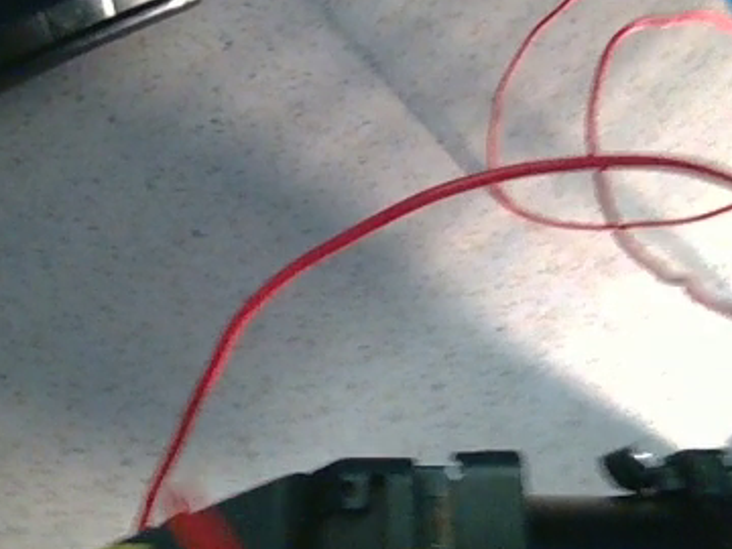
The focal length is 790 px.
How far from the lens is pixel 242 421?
364 millimetres

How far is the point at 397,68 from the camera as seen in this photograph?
1.447ft

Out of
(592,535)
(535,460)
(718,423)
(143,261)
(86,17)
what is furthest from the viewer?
(718,423)

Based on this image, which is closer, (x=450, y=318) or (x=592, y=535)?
(x=592, y=535)

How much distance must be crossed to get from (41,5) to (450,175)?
0.23 metres

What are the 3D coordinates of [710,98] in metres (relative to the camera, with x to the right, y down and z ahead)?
(0.216, -0.111, 0.537)

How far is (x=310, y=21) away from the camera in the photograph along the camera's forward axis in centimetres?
42.4

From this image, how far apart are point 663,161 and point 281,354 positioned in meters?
0.28

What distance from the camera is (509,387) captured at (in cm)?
42.9

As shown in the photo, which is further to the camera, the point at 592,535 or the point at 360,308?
the point at 360,308

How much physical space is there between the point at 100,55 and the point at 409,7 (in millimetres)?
177

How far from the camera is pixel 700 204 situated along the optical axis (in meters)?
0.51

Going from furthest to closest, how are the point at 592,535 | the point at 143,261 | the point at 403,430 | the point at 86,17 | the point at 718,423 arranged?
the point at 718,423 > the point at 403,430 > the point at 143,261 > the point at 86,17 > the point at 592,535

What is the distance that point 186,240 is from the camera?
0.37 m

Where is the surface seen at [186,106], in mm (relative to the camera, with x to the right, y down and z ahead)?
(-89, -83, 384)

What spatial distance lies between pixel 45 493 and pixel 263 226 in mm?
160

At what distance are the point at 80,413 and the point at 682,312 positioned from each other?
34.8 cm

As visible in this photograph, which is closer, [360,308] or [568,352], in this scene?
[360,308]

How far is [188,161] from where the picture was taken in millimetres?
379

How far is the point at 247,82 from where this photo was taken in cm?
40.1

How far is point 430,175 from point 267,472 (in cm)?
18.0

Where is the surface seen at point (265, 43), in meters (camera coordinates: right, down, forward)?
(-0.053, -0.119, 0.410)

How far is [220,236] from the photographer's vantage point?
0.38m
